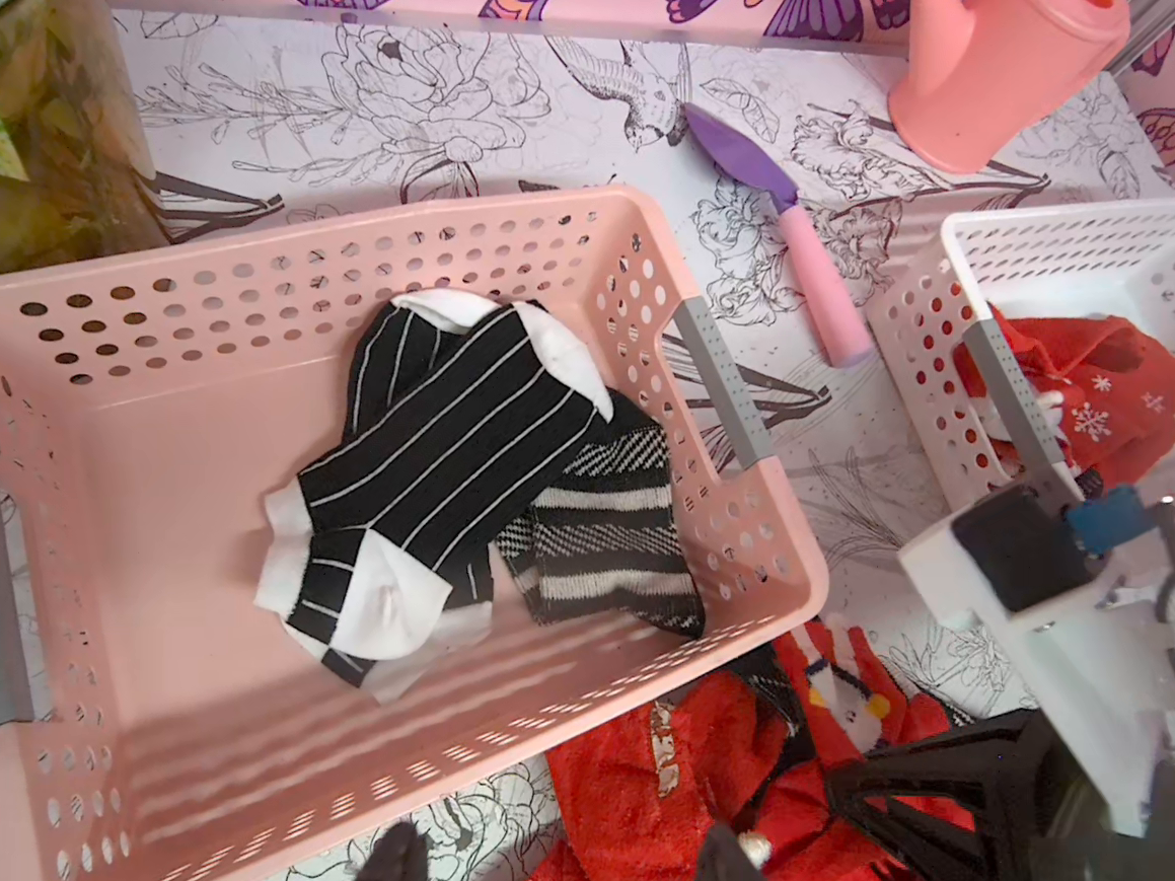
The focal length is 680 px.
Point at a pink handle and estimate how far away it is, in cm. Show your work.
Location: (836, 321)
Endpoints: (781, 213), (857, 363)
Apparent size = sqrt((857 - 781)**2 + (363 - 213)**2) = 168 px
Real size ~ 10.5 cm
Distance = focal length * real size / apparent size = 680 * 10.5 / 168 = 42.5 cm
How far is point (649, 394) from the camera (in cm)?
36.4
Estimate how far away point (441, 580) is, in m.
0.312
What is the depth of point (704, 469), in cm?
33.8
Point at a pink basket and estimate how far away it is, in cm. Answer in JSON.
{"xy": [134, 384], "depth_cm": 31.1}
